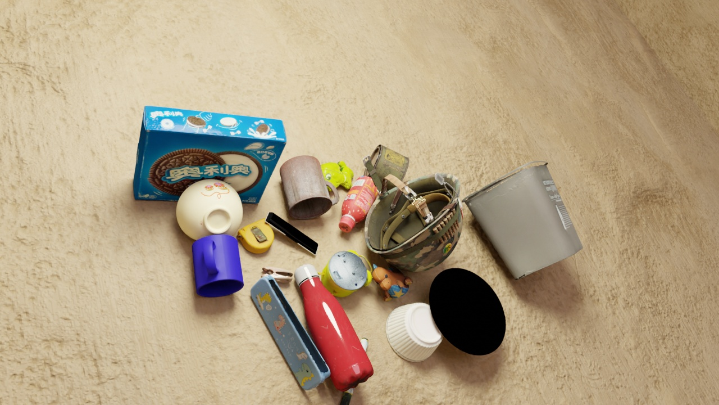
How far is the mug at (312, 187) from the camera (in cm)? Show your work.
Edges: (309, 155), (309, 219)
True span across the line of sight ~ 13.3 cm
Apparent span = 219 - 155 = 64 px
Focal length ~ 520 px
Depth = focal length * true span / apparent span = 520 * 13.3 / 64 = 108.1 cm
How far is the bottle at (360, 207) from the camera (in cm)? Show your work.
Edges: (371, 177), (341, 230)
True span across the line of sight ~ 13.2 cm
Apparent span = sqrt((371 - 341)**2 + (230 - 177)**2) = 61 px
Depth = focal length * true span / apparent span = 520 * 13.2 / 61 = 112.5 cm
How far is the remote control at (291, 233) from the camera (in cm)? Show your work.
Edges: (267, 216), (317, 250)
True span across the line of sight ~ 12.0 cm
Apparent span = sqrt((317 - 267)**2 + (250 - 216)**2) = 60 px
Depth = focal length * true span / apparent span = 520 * 12.0 / 60 = 104.0 cm
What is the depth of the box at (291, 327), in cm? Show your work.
Edges: (258, 280), (319, 385)
True span across the line of sight ~ 21.0 cm
Apparent span = sqrt((319 - 258)**2 + (385 - 280)**2) = 121 px
Depth = focal length * true span / apparent span = 520 * 21.0 / 121 = 90.2 cm
